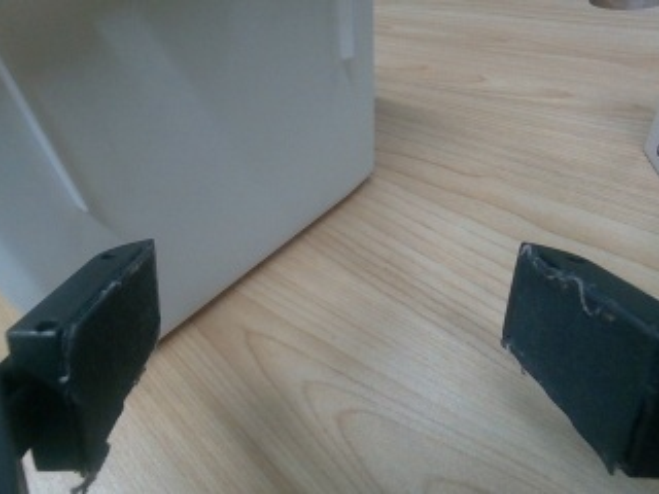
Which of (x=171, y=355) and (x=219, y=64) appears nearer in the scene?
(x=219, y=64)

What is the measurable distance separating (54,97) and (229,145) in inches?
2.15

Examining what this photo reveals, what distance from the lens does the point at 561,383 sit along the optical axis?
0.278 feet

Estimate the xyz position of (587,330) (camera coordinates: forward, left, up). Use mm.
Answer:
(77, -42, -14)

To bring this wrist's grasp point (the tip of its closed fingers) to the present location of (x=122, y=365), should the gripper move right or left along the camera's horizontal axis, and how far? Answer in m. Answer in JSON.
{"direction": "left", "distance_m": 0.035}

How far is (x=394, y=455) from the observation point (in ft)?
0.417

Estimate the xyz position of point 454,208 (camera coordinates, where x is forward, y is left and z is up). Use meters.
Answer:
(0.201, -0.054, 0.017)

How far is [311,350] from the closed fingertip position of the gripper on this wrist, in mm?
51

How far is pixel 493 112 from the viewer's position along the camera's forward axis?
0.851ft

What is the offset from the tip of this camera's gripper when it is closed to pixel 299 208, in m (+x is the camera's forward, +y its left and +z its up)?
(0.071, 0.011, 0.022)

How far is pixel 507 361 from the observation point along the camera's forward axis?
0.146 metres

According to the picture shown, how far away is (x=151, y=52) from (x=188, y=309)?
0.091 metres

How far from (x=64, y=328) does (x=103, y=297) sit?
0.034 ft

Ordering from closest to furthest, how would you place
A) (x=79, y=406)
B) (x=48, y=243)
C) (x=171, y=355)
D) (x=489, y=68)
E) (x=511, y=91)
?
(x=79, y=406) → (x=48, y=243) → (x=171, y=355) → (x=511, y=91) → (x=489, y=68)

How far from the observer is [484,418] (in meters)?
0.133

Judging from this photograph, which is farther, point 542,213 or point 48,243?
point 542,213

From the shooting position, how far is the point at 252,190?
0.523ft

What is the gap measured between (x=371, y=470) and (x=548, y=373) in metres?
0.060

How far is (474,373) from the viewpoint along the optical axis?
14.4 cm

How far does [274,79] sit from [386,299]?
0.285 feet

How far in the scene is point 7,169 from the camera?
3.84 inches

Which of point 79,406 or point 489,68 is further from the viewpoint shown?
point 489,68

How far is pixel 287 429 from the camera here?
135 mm

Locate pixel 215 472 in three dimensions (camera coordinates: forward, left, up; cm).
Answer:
(12.6, 3.3, -6.5)

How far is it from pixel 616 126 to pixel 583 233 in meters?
0.087

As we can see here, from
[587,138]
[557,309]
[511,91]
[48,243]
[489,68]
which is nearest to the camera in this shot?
[557,309]

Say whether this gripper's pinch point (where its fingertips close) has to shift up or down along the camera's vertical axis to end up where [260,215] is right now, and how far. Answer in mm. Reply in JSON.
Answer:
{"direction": "up", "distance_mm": 18}
